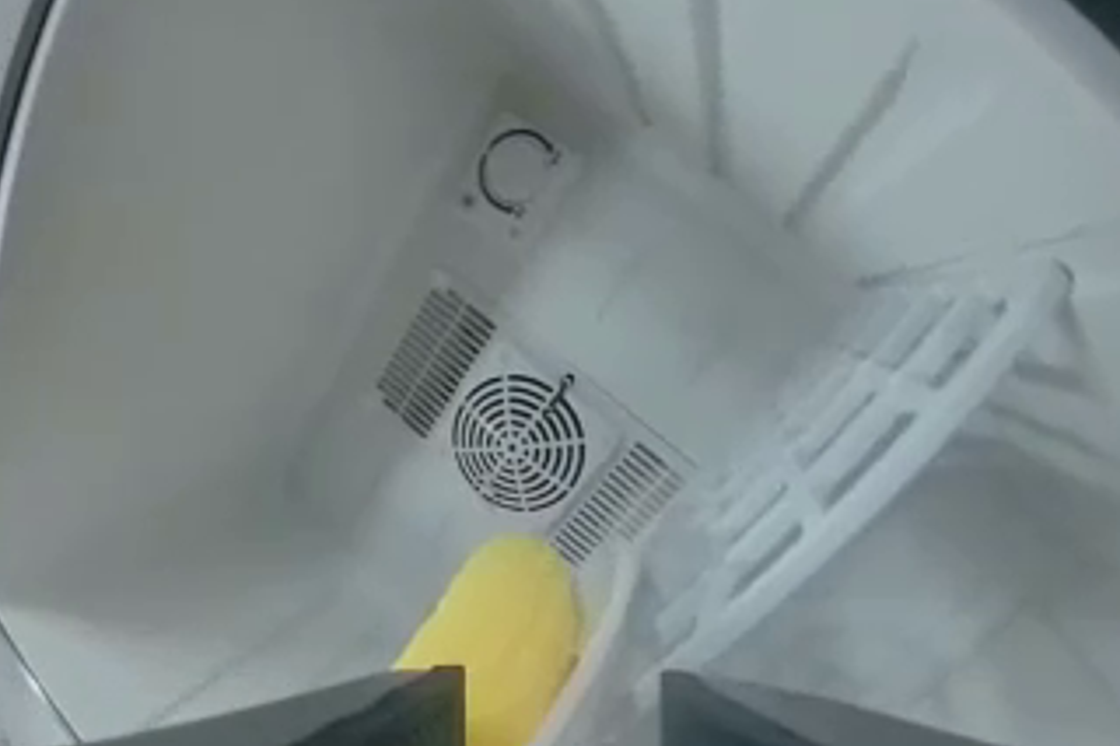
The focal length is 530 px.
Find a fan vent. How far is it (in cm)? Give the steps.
Position in the image: (509, 436)
Endpoints: (519, 373), (519, 513)
Apparent size = 513 - 373 = 140 px
Real size ~ 8.1 cm
Depth = focal length * real size / apparent size = 530 * 8.1 / 140 = 30.7 cm
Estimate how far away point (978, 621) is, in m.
0.22
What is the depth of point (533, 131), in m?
0.26
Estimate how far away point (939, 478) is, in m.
0.23
